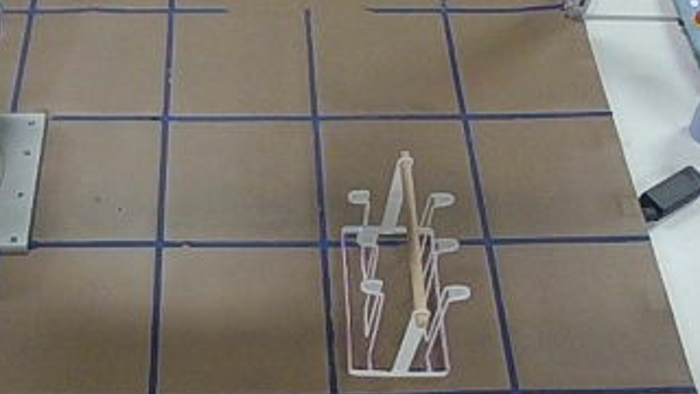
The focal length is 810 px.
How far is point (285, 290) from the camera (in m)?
1.14
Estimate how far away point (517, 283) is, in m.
1.14
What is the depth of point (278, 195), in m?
1.22
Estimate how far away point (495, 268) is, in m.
1.16
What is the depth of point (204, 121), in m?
1.30
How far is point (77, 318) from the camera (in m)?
1.12
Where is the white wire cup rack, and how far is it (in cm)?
(397, 307), 111.2 cm
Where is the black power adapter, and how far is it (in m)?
(687, 180), 1.300 m
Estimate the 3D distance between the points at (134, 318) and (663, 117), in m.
0.98
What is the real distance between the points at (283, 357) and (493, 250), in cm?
35.1
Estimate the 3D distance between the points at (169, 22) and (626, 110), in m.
0.81
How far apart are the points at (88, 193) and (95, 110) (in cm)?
16.5
